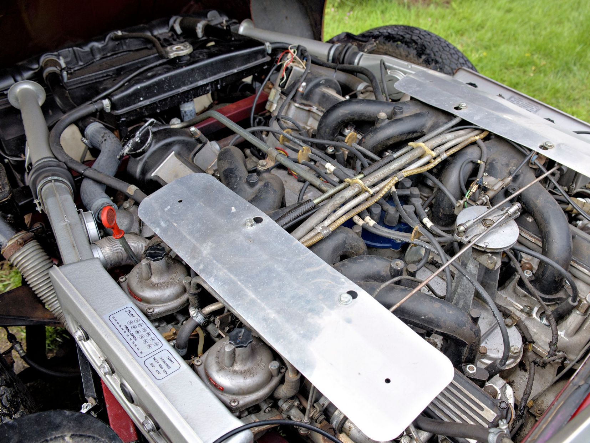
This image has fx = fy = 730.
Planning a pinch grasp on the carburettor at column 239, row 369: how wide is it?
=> Something like 4.0 inches.
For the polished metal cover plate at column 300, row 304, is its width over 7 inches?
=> No.
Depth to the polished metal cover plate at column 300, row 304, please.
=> 35.1 inches or so.
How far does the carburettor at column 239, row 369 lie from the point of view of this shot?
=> That's 35.6 inches.
